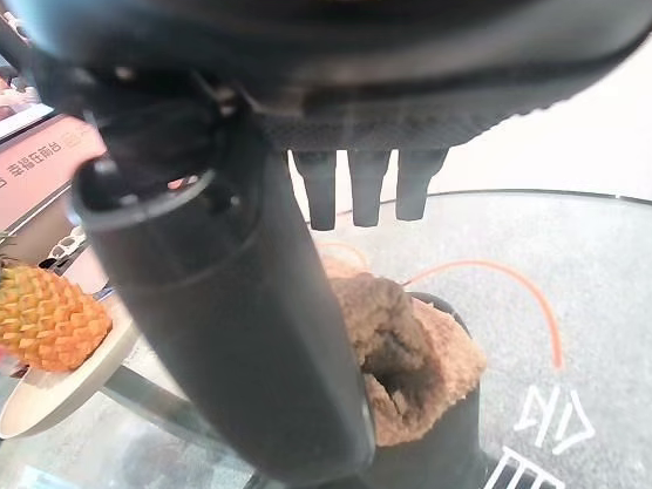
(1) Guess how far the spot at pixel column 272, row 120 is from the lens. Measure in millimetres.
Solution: 61 millimetres
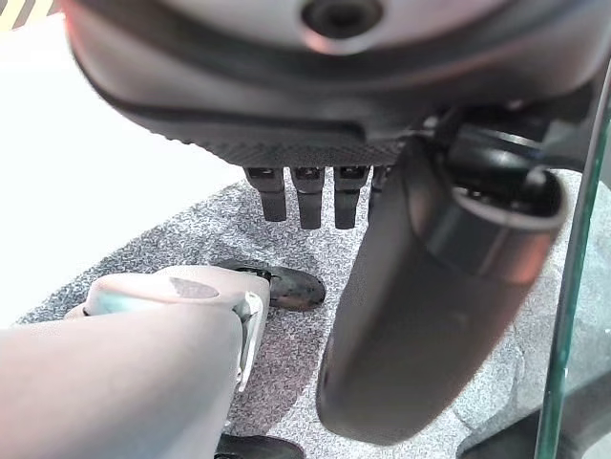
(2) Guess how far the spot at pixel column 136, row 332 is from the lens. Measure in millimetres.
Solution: 114 millimetres
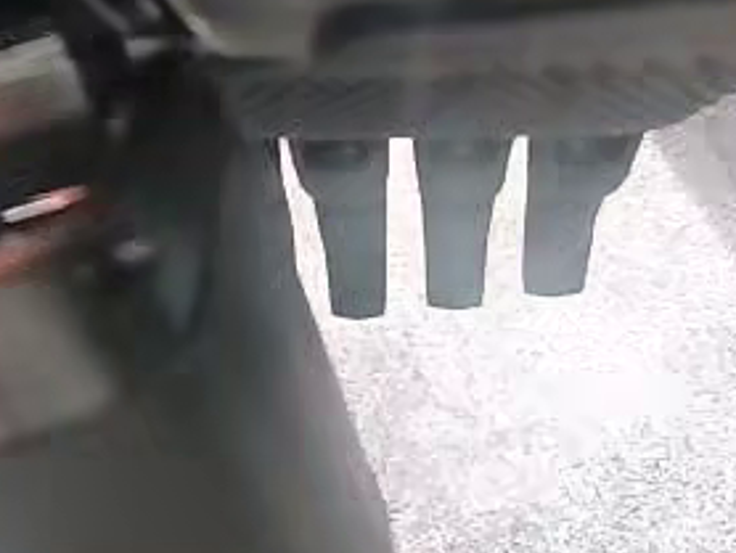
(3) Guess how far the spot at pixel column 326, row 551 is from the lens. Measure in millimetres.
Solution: 65 millimetres
